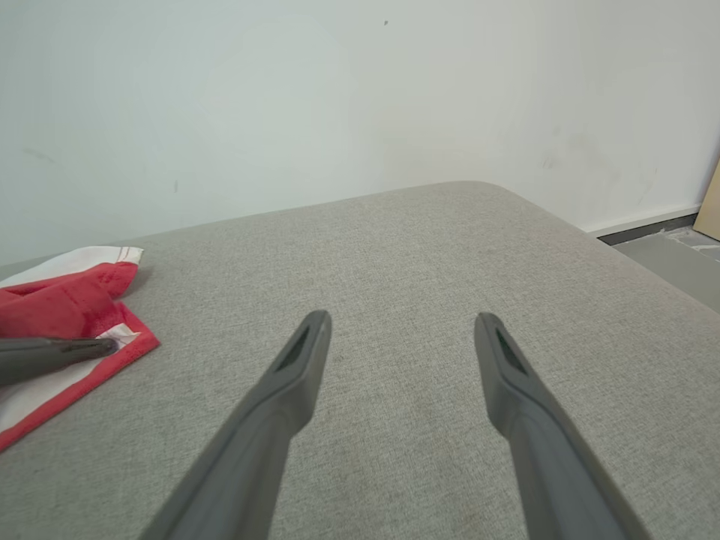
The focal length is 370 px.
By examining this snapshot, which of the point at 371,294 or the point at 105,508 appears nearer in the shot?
the point at 105,508

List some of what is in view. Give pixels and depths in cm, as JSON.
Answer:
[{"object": "garment", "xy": [41, 307], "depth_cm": 23.4}, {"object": "cushion", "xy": [453, 262], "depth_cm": 29.9}]

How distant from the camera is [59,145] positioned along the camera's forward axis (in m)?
0.55

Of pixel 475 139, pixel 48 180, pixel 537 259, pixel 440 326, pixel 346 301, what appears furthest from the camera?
pixel 475 139

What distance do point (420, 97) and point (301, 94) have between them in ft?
0.65

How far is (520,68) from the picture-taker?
623 mm

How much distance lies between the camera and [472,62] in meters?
0.60

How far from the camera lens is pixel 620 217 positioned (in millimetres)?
862

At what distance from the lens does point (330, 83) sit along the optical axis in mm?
581

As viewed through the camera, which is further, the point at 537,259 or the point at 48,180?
the point at 48,180

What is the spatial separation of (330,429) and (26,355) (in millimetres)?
173

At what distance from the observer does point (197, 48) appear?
526 millimetres

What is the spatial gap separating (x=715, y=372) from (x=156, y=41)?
0.69 meters

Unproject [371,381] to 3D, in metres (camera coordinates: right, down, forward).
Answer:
(0.007, 0.063, 0.211)

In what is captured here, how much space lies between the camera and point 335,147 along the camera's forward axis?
0.63m

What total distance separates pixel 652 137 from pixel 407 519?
968 millimetres

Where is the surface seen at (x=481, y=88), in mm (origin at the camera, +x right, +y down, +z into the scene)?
(214, -322, 630)

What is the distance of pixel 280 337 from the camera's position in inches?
9.60
